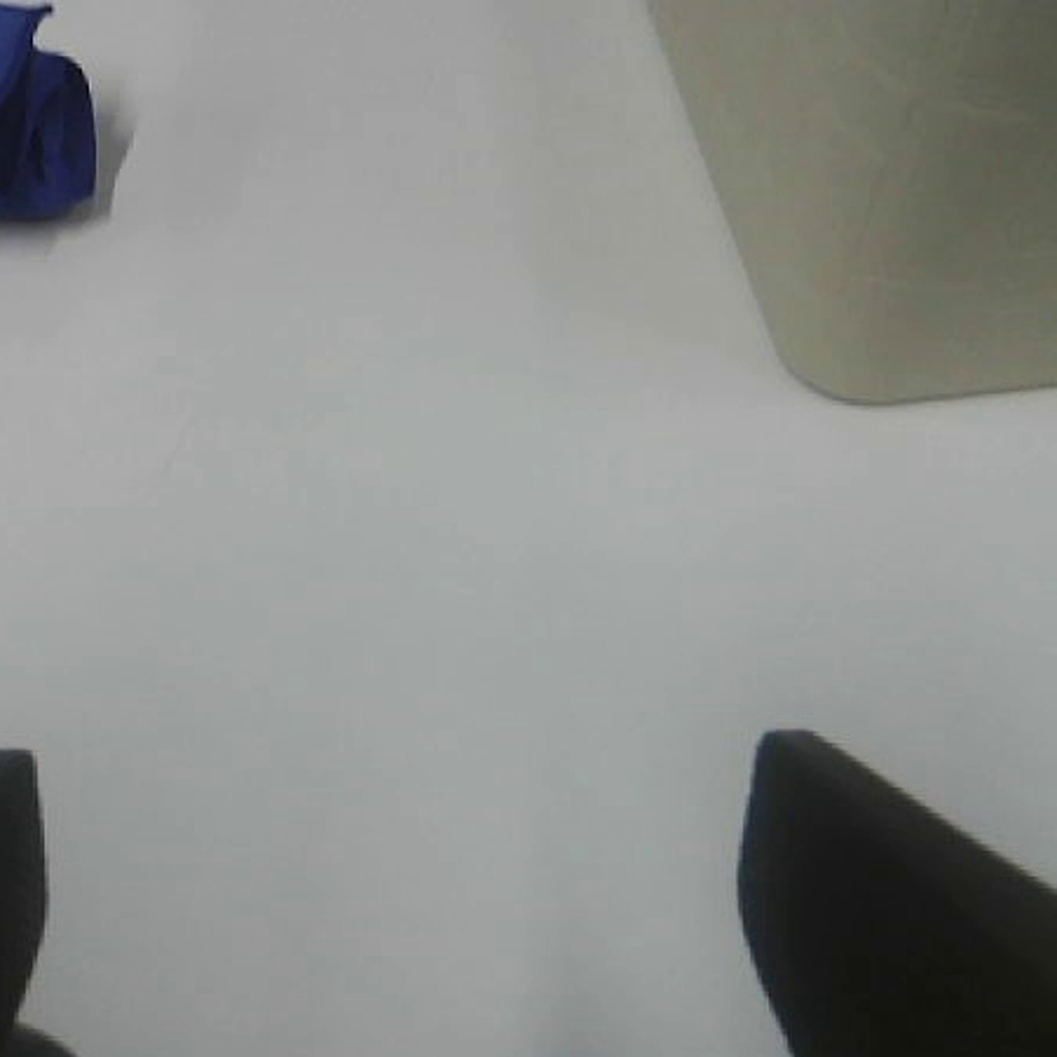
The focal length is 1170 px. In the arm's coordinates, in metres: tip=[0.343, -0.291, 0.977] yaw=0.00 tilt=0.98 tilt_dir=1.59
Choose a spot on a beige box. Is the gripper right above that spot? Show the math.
Beige box: pixel (910, 191)
Going straight down, the gripper lands: below the image
Offset right in the image ≈ 0.151 m
Offset up in the image ≈ 0.224 m
Image right, in the arm's axes = (cos(yaw), sin(yaw)) = (cos(0.00), sin(0.00)) = (1.000, 0.000)
Image up, in the arm's axes = (-sin(yaw), cos(yaw)) = (0.000, 1.000)
Move = offset right × image right + offset up × image up = 0.151 × (1.000, 0.000) + 0.224 × (0.000, 1.000) = (0.151, 0.224) m
Goal = tip + move = (0.343, -0.291) + (0.151, 0.224) = (0.494, -0.067) m
Length of the move = √(0.151² + 0.224²) = 0.270 m
Lined up (within 0.02 m)? 0.270 ≥ 0.02, so no
